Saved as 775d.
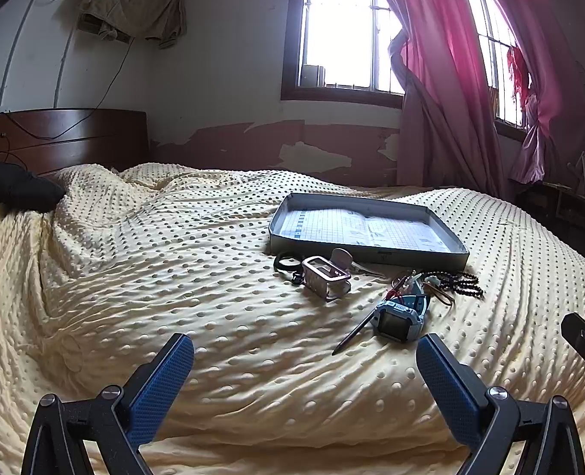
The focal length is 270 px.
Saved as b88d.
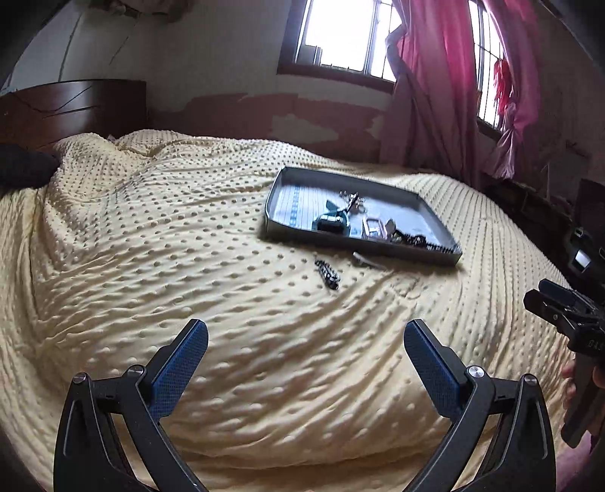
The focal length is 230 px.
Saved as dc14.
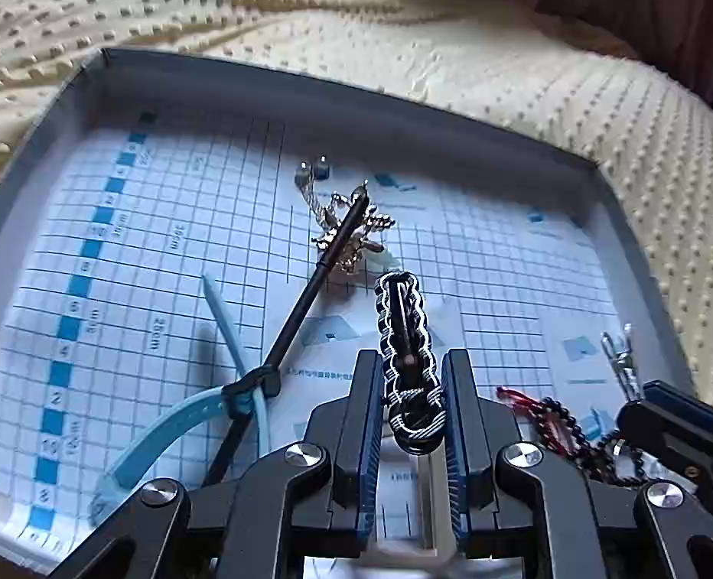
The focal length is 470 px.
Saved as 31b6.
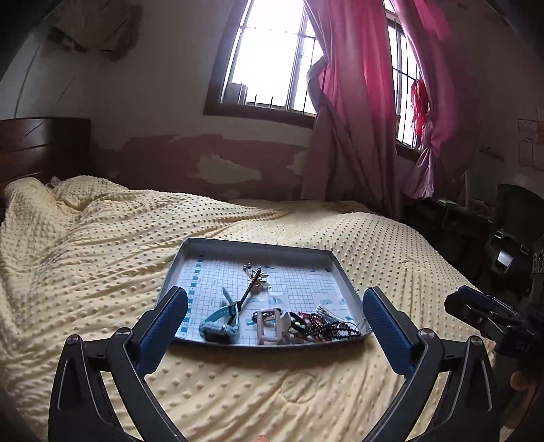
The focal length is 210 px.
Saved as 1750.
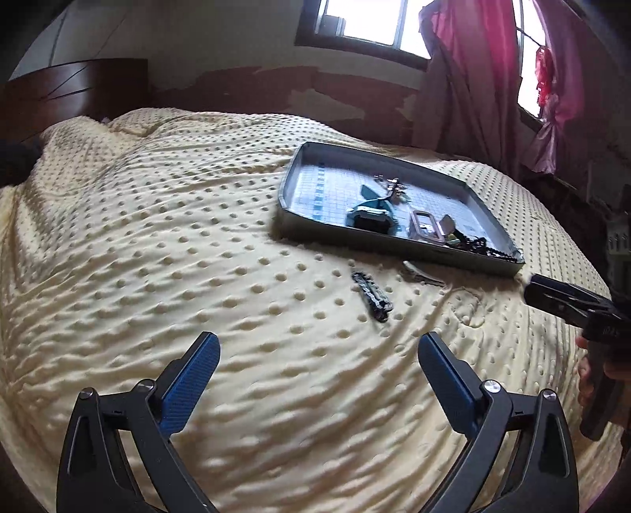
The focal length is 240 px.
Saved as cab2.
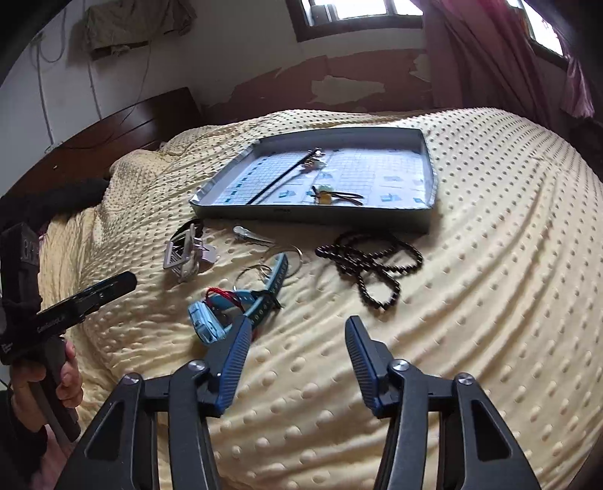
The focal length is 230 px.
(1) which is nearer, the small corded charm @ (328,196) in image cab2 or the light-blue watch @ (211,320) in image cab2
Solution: light-blue watch
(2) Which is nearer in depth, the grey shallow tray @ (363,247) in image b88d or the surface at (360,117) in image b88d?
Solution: grey shallow tray @ (363,247) in image b88d
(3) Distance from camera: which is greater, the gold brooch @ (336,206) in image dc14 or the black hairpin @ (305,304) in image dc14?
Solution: gold brooch
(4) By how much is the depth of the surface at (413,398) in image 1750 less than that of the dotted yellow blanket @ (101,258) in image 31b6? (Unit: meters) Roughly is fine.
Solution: 0.19
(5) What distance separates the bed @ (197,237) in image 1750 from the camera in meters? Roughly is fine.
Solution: 0.20
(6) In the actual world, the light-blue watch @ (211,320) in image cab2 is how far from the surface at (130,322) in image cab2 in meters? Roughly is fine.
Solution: 0.15
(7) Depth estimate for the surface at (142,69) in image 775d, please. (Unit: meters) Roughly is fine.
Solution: 1.21
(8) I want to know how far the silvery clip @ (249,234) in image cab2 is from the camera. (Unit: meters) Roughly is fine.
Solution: 0.27
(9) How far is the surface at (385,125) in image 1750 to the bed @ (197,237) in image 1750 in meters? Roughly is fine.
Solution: 1.12
